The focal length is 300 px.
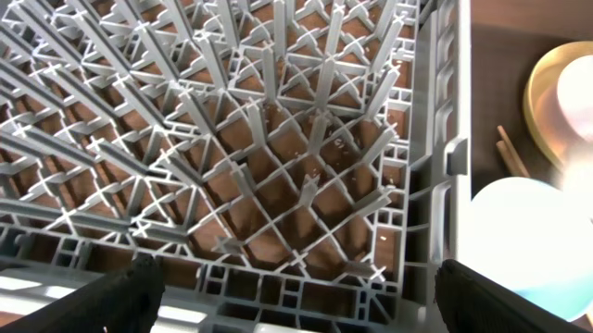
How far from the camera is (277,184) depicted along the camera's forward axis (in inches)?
11.78

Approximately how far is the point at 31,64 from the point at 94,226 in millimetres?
224

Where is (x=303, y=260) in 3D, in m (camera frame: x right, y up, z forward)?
(0.004, -0.087, 0.281)

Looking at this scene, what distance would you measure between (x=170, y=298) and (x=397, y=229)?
207 mm

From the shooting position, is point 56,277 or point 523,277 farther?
point 523,277

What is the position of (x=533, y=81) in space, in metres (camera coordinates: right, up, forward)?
(0.259, 0.094, 0.329)

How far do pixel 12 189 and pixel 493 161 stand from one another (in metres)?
0.490

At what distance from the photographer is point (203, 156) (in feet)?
0.974

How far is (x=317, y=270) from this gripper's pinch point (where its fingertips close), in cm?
19.5

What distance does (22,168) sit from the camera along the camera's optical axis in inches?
11.71

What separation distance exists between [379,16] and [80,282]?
0.404 meters

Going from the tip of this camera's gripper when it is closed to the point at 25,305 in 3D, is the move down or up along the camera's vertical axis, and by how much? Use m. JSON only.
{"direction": "down", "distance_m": 0.049}

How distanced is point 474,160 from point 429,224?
0.122 meters

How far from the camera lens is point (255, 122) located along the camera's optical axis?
25.2cm

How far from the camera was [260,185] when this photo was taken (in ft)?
0.962

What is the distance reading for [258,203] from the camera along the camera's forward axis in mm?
288

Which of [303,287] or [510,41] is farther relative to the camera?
[510,41]

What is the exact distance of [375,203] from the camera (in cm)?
24.3

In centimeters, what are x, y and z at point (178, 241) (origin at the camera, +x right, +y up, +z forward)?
(-10.8, -6.7, 26.8)

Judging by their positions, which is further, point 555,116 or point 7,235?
point 555,116

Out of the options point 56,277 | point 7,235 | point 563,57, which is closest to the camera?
point 56,277

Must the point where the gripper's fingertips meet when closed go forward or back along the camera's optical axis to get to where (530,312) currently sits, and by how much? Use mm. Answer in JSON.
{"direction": "back", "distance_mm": 33}

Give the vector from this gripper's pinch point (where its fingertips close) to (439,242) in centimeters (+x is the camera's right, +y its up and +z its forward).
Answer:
(10.9, -2.5, 13.5)

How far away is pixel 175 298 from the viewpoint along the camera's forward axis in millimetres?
244

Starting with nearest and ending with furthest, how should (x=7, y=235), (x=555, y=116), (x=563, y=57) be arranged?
(x=7, y=235)
(x=555, y=116)
(x=563, y=57)

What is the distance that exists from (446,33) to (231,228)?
0.275 m

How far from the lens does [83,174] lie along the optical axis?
0.979 feet
